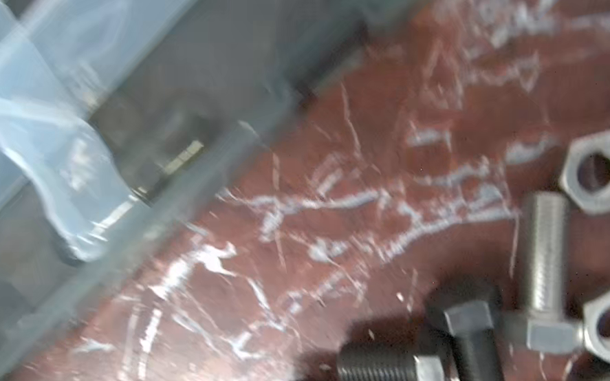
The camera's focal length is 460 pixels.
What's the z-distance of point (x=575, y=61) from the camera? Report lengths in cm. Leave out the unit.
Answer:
16.9
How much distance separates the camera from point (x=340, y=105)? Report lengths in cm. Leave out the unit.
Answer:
18.6
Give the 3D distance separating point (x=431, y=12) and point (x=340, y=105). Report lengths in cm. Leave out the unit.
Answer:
4.6
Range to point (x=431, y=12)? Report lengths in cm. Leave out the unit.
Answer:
17.8
